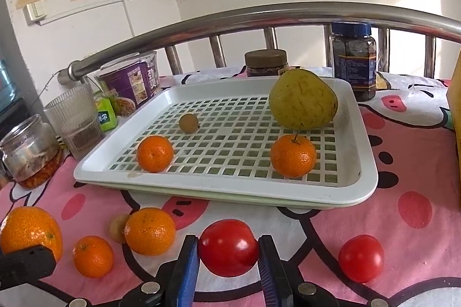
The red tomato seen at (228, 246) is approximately 2.8 cm in width.
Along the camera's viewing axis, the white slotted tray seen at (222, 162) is 24.3 cm out.
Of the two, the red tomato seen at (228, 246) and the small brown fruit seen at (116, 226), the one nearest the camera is the red tomato.
